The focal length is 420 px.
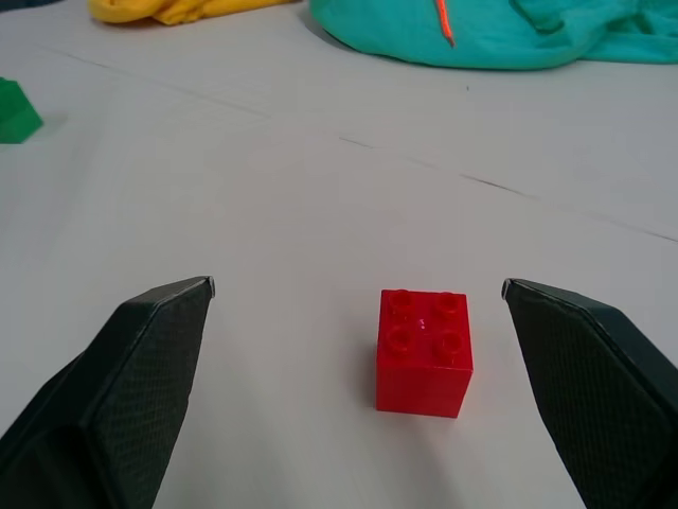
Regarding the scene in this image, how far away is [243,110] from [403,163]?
16.0 cm

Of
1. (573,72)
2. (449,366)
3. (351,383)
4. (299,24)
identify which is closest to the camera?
(449,366)

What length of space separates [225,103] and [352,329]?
27.4 centimetres

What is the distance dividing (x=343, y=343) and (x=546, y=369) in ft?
0.347

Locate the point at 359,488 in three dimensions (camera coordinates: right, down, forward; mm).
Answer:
(8, 79, 139)

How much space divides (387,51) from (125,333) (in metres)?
0.425

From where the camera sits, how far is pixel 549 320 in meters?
0.082

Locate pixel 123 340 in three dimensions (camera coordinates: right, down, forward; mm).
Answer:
(-33, 14, 65)

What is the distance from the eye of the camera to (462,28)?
0.398m

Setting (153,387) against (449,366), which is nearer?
(153,387)

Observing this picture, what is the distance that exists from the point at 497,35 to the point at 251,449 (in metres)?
0.413

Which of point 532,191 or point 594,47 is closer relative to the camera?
point 532,191

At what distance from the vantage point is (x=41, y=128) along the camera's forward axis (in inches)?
14.12

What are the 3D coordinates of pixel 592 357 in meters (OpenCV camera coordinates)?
(0.042, 0.017, 0.068)

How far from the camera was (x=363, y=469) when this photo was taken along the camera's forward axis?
0.144 m

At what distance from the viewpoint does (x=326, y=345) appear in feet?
0.589

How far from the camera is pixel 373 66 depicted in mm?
419

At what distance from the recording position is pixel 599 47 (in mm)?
406

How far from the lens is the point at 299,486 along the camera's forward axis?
0.458 ft

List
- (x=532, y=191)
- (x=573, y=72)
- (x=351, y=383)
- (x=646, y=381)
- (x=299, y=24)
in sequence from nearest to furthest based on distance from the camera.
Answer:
(x=646, y=381) < (x=351, y=383) < (x=532, y=191) < (x=573, y=72) < (x=299, y=24)

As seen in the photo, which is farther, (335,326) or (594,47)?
(594,47)

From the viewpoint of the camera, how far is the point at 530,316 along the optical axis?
8.9cm

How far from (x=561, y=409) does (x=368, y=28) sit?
1.433ft
